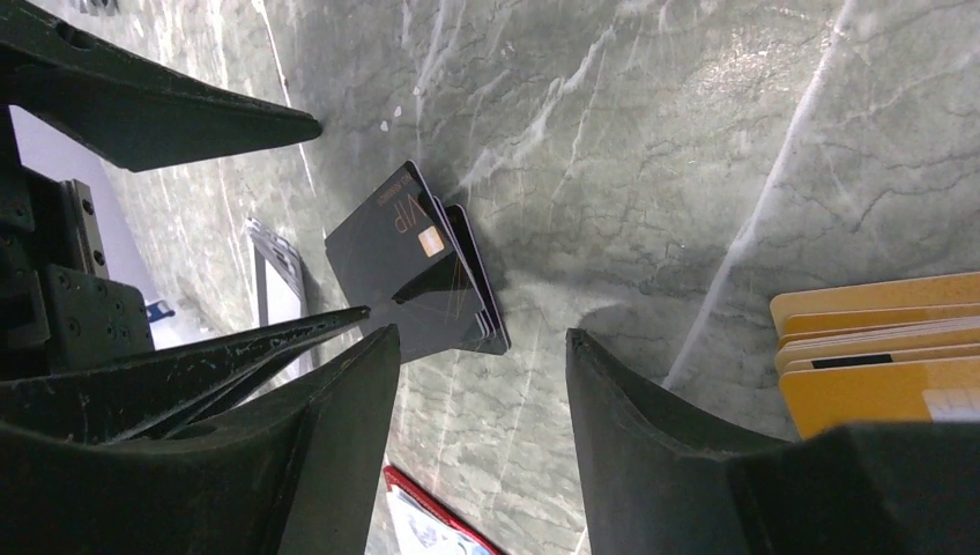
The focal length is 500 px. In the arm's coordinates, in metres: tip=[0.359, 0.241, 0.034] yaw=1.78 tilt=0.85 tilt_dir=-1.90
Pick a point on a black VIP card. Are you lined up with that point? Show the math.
Black VIP card: at (396, 260)
Going straight down, the gripper lands at: (528, 311)
Gap right in the image ≈ -0.054 m
Gap up in the image ≈ 0.004 m
Image right, in the arm's axes = (cos(yaw), sin(yaw)) = (cos(1.78), sin(1.78)) = (-0.208, 0.978)
Image up, in the arm's axes = (-sin(yaw), cos(yaw)) = (-0.978, -0.208)
Move = gap right * image right + gap up * image up = -0.054 * (-0.208, 0.978) + 0.004 * (-0.978, -0.208) = (0.007, -0.054) m
Goal = tip + move = (0.359, 0.241) + (0.007, -0.054) = (0.366, 0.187) m
Length of the move = sqrt(0.007^2 + (-0.054)^2) = 0.054 m
Lined up (within 0.02 m)? 0.054 >= 0.02, so no
